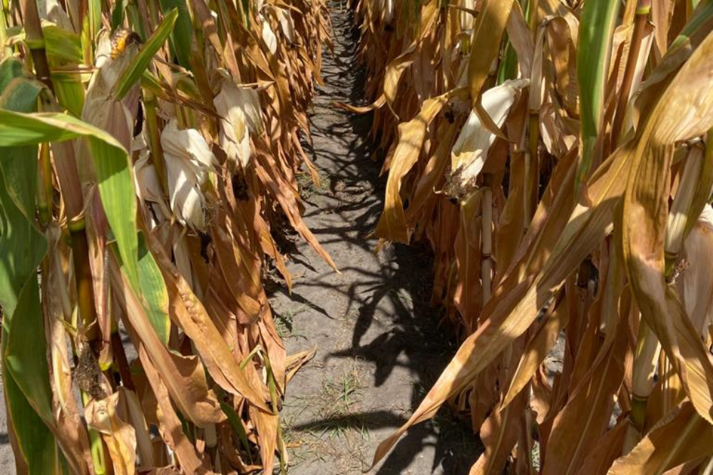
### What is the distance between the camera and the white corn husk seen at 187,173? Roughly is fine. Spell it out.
Two hundred seven centimetres.

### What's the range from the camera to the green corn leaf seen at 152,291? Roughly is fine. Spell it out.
One hundred eighty centimetres.

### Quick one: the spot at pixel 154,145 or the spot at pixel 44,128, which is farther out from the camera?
The spot at pixel 154,145.

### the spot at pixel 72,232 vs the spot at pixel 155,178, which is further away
The spot at pixel 155,178.

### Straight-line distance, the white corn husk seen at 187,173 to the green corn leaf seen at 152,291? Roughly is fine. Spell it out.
Thirty-six centimetres.

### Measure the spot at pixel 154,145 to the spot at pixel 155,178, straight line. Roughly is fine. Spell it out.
Seven centimetres.

